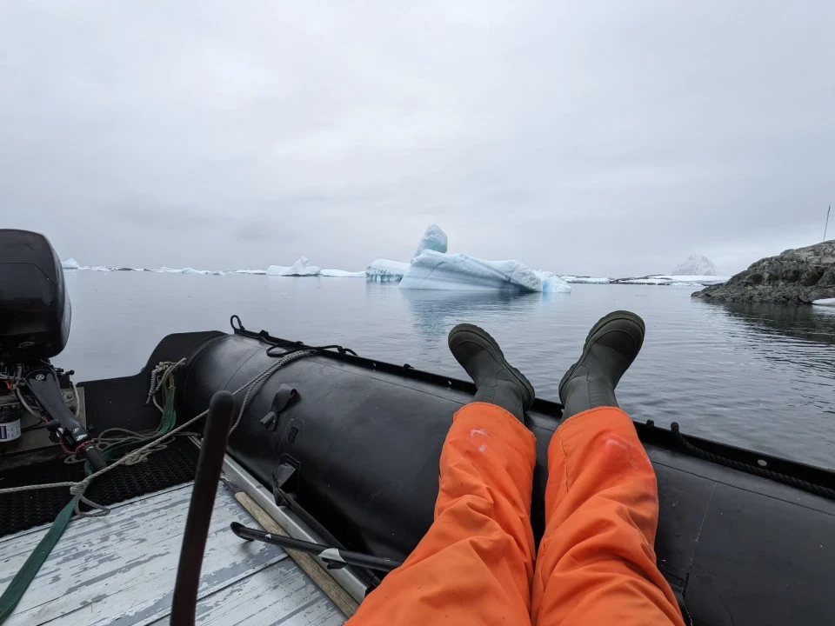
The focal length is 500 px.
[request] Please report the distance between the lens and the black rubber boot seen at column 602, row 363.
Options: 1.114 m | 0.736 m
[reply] 1.114 m
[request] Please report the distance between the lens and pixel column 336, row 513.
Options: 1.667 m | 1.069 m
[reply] 1.069 m
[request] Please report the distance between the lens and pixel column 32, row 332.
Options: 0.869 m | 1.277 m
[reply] 1.277 m
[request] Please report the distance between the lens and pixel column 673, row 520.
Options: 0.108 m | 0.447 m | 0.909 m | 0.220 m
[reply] 0.909 m
